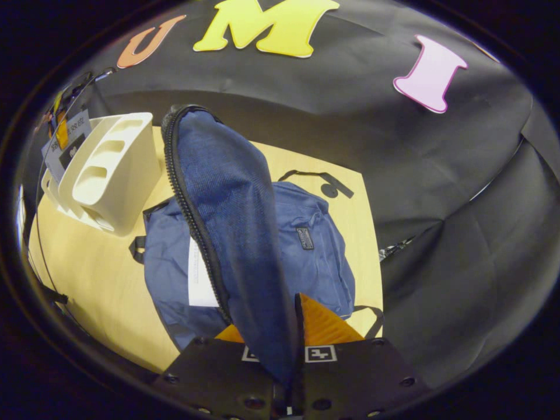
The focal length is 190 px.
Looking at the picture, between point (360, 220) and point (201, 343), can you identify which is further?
point (360, 220)

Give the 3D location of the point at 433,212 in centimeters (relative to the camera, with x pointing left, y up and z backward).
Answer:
(-60.4, 0.7, -58.8)

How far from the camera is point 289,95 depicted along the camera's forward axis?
44.2cm

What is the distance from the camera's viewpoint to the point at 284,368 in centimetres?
5.2

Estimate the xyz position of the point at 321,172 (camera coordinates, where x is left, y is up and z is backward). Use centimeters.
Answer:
(-13.2, 13.9, -59.7)

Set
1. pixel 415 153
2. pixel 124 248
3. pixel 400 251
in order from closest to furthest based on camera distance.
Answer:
1. pixel 124 248
2. pixel 415 153
3. pixel 400 251

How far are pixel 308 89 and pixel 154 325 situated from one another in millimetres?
694

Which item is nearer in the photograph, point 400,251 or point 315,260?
point 315,260

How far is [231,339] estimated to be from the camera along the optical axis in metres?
0.075

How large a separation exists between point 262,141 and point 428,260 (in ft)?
2.676

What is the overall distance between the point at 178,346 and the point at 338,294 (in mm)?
317

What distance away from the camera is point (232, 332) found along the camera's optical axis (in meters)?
0.082

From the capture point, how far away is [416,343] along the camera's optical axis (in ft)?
1.399

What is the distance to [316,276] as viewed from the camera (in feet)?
1.046

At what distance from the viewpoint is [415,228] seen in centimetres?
67.0

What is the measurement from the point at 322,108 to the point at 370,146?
0.199 metres

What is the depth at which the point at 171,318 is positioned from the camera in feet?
0.773

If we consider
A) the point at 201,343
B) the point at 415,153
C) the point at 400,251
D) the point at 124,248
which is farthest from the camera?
the point at 400,251

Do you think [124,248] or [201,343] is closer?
[201,343]

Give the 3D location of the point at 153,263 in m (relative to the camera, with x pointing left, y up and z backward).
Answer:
(0.228, -0.101, -0.275)

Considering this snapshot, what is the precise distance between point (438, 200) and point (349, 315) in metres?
0.613

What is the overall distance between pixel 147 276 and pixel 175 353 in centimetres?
17.2

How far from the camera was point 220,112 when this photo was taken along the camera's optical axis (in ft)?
1.712
